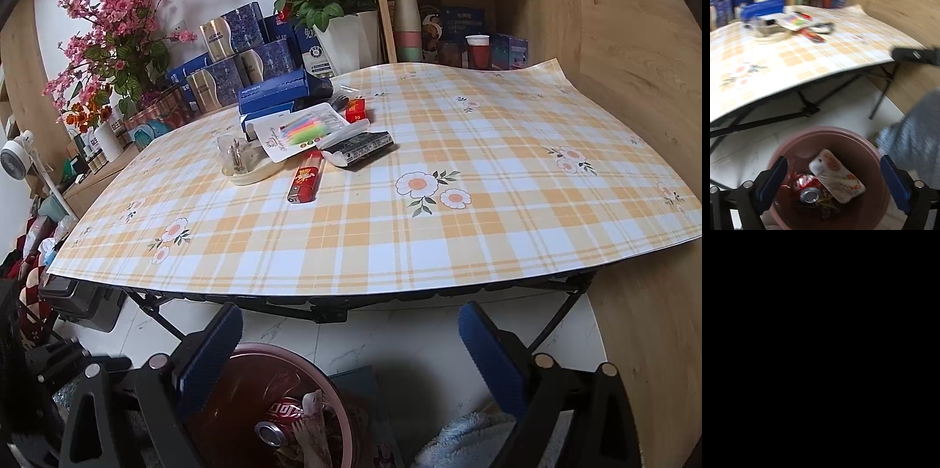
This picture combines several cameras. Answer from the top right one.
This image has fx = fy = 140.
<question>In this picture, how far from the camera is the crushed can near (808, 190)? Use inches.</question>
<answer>about 14.6 in</answer>
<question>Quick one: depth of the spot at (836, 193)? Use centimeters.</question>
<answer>about 36.2 cm</answer>
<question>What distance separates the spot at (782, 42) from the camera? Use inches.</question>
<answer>about 9.3 in</answer>
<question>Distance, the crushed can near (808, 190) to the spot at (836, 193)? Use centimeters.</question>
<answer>about 8.8 cm</answer>
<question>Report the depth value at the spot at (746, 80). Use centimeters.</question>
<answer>about 15.9 cm</answer>
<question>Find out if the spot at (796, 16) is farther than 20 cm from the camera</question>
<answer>yes</answer>
